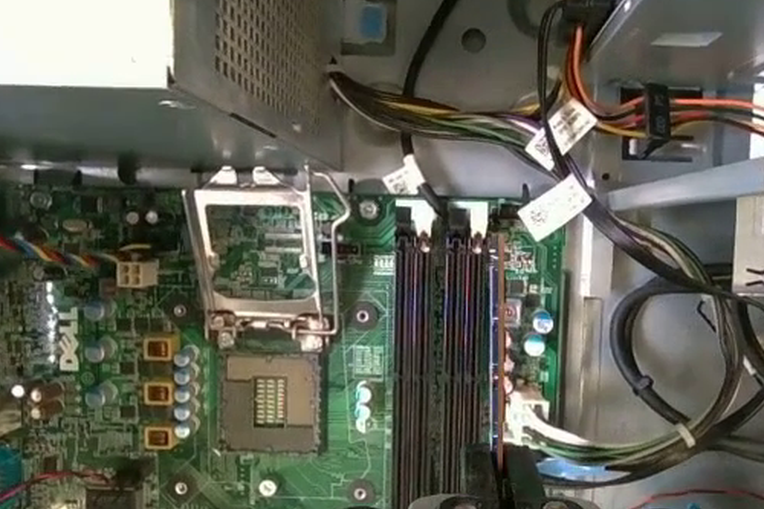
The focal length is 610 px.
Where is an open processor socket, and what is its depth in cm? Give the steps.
Location: (274, 399)
Edges: (222, 402), (318, 402)
Size in the image = 318 - 222 = 96 px
True size: about 4.0 cm
Distance from the camera = focal length * true size / size in the image = 610 * 4.0 / 96 = 25.4 cm
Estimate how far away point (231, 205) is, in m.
0.243
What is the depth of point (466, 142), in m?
0.250
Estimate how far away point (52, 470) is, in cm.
25.1
